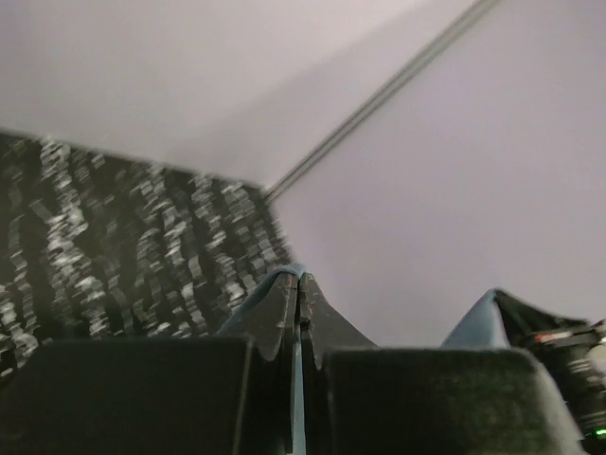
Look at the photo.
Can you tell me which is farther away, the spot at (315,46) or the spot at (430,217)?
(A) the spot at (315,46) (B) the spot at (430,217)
(B) the spot at (430,217)
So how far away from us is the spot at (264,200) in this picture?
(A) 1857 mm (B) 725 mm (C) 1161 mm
(C) 1161 mm
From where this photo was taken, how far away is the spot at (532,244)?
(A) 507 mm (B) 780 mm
(B) 780 mm
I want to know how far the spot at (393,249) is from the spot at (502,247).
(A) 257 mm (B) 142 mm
(A) 257 mm
